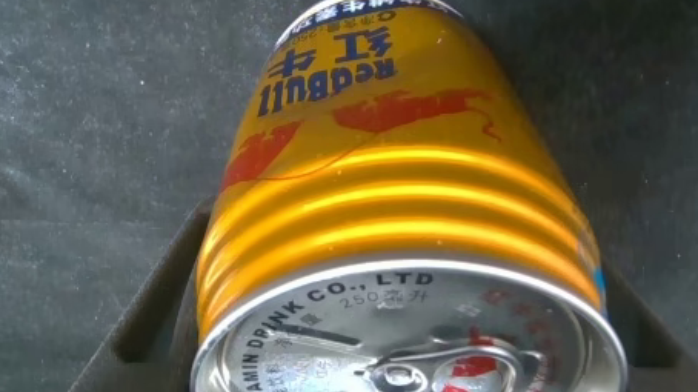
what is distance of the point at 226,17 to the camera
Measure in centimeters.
roughly 12.1 cm
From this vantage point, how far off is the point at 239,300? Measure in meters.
roughly 0.064 m
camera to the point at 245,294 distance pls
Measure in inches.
roughly 2.5 in
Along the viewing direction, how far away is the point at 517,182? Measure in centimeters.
roughly 6.8 cm
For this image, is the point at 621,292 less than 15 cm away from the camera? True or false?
true
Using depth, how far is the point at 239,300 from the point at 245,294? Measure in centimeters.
roughly 0.1 cm
